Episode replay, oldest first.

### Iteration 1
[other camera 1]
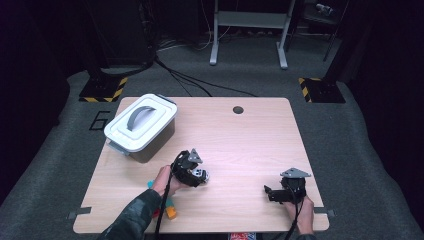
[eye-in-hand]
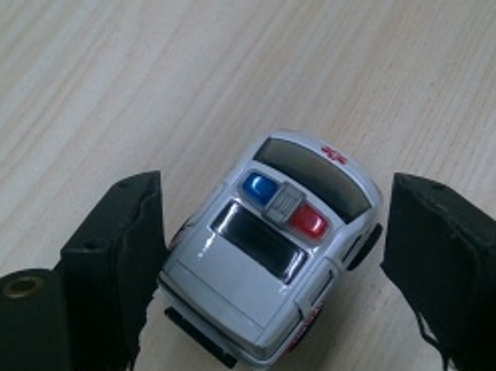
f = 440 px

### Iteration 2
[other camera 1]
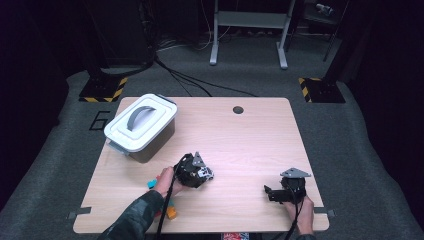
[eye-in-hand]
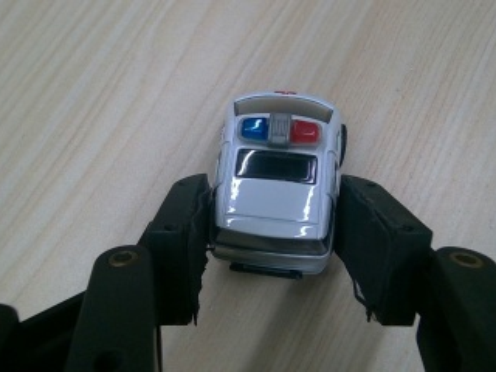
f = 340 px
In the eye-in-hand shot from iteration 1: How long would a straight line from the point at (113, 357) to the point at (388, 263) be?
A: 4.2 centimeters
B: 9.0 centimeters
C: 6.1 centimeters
C
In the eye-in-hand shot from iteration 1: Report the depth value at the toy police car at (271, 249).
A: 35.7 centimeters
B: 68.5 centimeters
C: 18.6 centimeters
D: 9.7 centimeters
D
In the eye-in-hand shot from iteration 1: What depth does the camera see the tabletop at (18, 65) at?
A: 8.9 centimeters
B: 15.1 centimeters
B
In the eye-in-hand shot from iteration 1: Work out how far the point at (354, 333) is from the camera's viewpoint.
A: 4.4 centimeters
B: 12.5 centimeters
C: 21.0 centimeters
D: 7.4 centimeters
B
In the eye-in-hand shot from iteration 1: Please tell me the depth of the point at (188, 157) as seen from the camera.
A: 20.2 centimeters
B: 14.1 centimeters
B
